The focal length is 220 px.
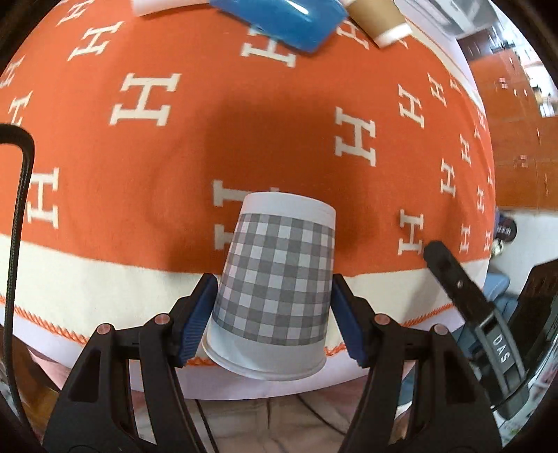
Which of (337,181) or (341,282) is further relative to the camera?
(337,181)

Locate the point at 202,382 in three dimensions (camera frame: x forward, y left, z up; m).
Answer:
(0.137, 0.061, -0.139)

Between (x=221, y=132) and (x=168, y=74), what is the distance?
6.6 centimetres

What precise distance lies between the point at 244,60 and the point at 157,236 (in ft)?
0.482

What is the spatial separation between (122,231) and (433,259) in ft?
0.698

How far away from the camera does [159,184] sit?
0.124 metres

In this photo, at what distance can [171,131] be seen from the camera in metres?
0.123

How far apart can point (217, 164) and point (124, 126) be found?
7.6 centimetres

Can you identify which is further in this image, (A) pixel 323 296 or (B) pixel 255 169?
(B) pixel 255 169

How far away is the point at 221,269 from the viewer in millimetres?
139

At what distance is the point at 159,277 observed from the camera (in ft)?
0.413

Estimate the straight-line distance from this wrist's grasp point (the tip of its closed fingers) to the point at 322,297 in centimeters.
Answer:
4.4

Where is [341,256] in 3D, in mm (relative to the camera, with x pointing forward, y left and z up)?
(166, -55, -30)

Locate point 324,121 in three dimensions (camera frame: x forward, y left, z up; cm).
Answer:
(15.6, -4.1, 7.9)

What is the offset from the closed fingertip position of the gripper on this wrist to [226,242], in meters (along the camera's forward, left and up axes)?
(0.008, 0.031, 0.020)

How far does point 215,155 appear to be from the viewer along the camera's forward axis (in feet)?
0.439

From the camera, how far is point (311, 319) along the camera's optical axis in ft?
0.284

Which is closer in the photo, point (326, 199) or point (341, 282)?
point (341, 282)

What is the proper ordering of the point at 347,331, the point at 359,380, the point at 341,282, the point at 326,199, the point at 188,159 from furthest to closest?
the point at 359,380 > the point at 326,199 > the point at 188,159 > the point at 341,282 > the point at 347,331

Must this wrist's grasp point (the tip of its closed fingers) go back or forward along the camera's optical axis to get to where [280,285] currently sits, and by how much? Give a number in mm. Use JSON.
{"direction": "back", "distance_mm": 44}

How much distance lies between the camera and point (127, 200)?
117 mm

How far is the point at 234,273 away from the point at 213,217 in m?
0.052

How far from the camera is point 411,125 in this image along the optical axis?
0.624 ft

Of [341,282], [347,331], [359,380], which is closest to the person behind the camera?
[347,331]

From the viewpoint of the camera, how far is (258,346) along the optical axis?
79 mm

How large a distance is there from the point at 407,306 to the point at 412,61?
1.098 ft

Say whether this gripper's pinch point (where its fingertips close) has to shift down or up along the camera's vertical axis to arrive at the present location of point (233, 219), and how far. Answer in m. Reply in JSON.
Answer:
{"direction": "up", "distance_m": 0.035}
